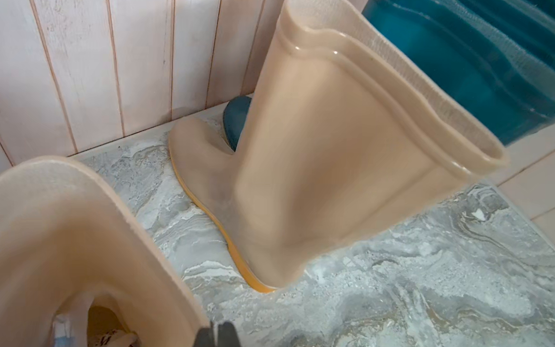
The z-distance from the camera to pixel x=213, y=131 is 42.2 centimetres.
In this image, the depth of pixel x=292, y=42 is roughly 19.8 centimetres.
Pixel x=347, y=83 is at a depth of 20.9 centimetres.
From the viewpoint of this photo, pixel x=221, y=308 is 34.9 centimetres away.
